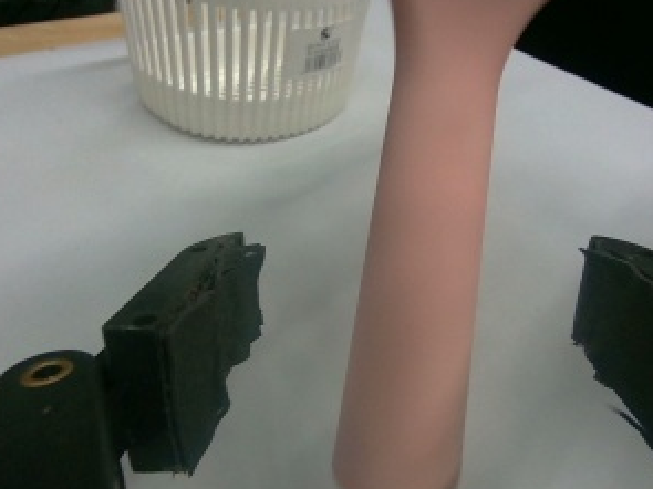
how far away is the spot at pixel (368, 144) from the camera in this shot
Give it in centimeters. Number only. 33.2
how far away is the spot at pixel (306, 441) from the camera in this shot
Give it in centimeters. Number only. 17.5
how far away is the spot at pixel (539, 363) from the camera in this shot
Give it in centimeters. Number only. 21.1
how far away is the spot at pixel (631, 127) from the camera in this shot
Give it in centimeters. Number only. 41.6
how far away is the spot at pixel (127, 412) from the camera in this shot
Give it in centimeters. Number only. 7.0
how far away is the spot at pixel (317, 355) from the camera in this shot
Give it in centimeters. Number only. 20.2
